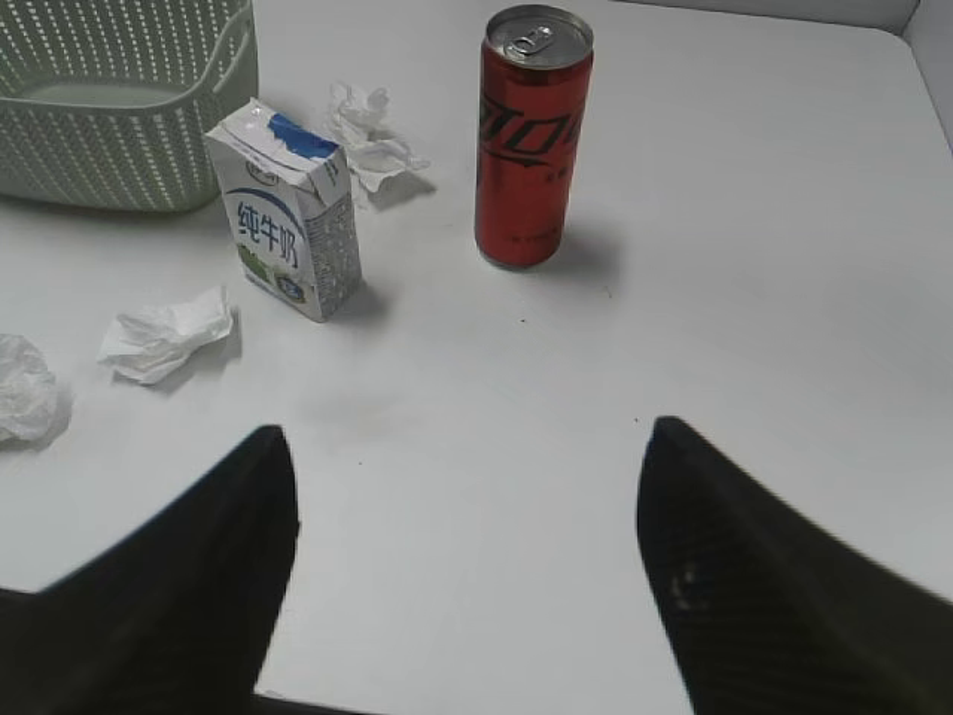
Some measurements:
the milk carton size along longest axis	121 mm
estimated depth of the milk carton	369 mm
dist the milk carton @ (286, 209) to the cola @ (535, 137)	132 mm
